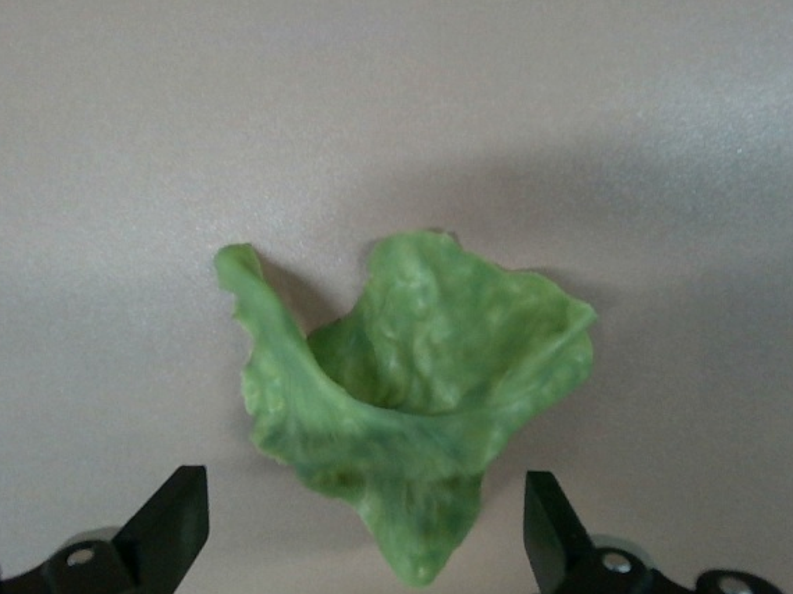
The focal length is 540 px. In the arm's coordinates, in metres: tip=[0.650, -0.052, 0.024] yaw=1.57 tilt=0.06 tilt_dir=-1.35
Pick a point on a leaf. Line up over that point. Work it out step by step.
Leaf: pixel (411, 412)
Spot straight below the gripper: (369, 486)
Gap right in the picture ≈ 0.014 m
Gap up in the picture ≈ 0.025 m
Picture right, in the arm's axes = (cos(yaw), sin(yaw)) = (cos(1.57), sin(1.57)) = (0.001, 1.000)
Picture up, in the arm's axes = (-sin(yaw), cos(yaw)) = (-1.000, 0.001)
Move = gap right × picture right + gap up × picture up = 0.014 × (0.001, 1.000) + 0.025 × (-1.000, 0.001) = (-0.025, 0.014) m
New position = tip + move = (0.650, -0.052) + (-0.025, 0.014) = (0.625, -0.038) m
Length of the move = √((-0.025)² + 0.014²) = 0.029 m
Lined up to begin with (within 0.02 m)? 0.029 ≥ 0.02, so no
